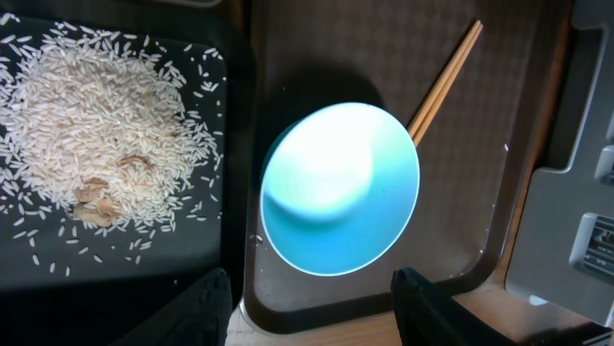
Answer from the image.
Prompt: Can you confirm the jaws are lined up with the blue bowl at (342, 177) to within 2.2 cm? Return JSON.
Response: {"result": false}

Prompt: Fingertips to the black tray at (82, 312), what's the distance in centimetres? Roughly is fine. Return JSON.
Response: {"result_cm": 18}

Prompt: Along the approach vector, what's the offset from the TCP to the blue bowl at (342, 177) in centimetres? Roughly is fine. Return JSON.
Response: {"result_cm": 16}

